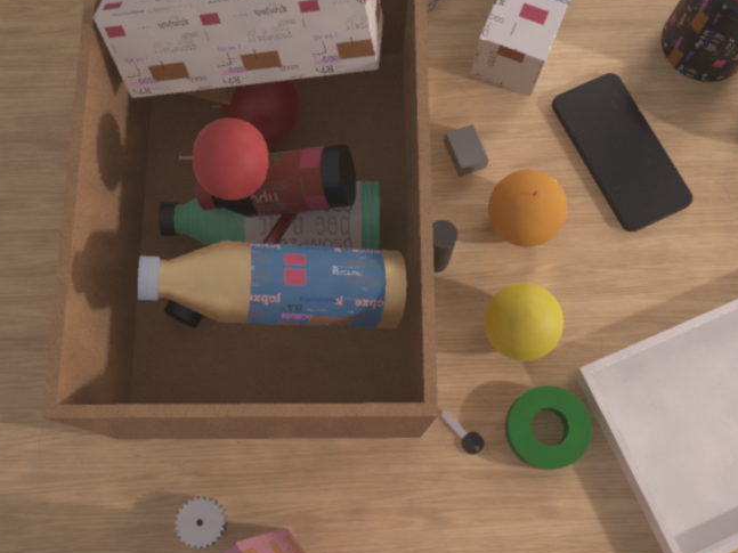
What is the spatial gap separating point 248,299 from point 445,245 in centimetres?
19.4

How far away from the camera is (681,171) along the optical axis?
76.1 cm

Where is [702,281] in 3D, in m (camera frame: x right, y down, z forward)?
(0.303, 0.004, 0.732)

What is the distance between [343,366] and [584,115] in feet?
1.086

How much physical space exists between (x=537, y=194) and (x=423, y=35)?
171 mm

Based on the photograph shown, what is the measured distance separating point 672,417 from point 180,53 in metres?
0.507

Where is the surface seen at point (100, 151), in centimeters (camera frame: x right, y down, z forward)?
(-20.8, -9.7, 62.3)

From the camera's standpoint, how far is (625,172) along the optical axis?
752 millimetres

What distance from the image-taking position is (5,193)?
29.54 inches

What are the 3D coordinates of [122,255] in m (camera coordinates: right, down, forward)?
(-0.208, -0.017, 0.677)

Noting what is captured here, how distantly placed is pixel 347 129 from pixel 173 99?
0.170 m

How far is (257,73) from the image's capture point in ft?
2.060

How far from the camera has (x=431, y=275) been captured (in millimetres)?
554

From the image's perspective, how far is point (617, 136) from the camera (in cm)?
76.2

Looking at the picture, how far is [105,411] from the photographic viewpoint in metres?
0.526

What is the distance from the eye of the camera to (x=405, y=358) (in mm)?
706

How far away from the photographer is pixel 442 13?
31.79 inches
